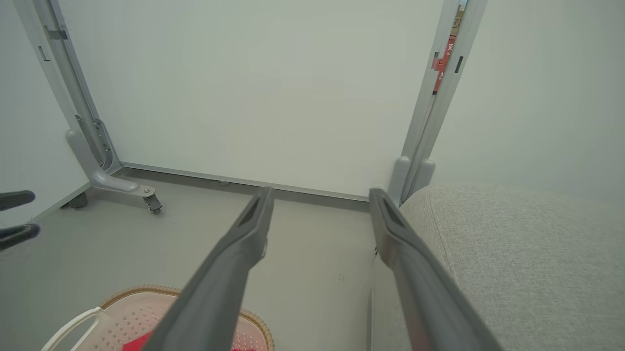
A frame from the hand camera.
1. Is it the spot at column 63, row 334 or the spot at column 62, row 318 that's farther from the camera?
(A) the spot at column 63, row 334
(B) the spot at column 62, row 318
(B) the spot at column 62, row 318
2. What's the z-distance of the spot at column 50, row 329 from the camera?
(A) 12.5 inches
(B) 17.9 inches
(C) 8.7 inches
(B) 17.9 inches
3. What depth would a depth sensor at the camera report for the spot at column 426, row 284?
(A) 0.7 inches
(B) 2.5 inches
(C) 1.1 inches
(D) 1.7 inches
(B) 2.5 inches
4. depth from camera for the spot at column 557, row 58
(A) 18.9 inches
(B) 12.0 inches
(A) 18.9 inches
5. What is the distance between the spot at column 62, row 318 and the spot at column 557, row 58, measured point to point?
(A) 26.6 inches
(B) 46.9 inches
(B) 46.9 inches
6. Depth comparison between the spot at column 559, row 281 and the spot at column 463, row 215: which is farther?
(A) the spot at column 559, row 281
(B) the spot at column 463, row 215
(B) the spot at column 463, row 215
